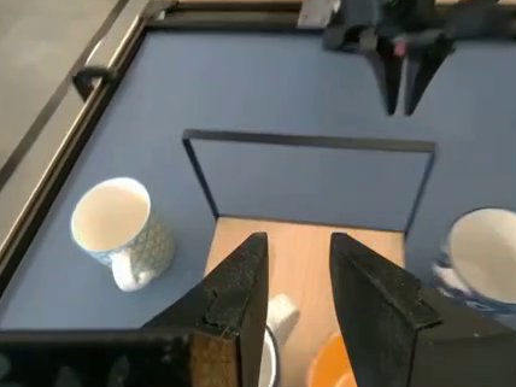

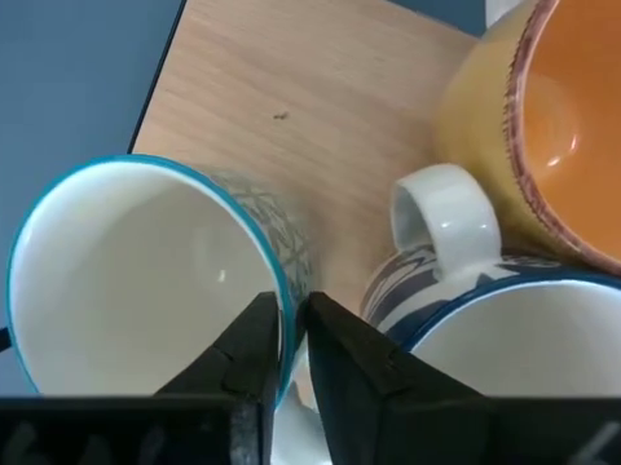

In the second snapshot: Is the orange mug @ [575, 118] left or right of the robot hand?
Should be right.
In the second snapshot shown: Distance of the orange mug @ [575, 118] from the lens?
7.2 in.
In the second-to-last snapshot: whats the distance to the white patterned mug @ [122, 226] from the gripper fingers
13.6 in away.
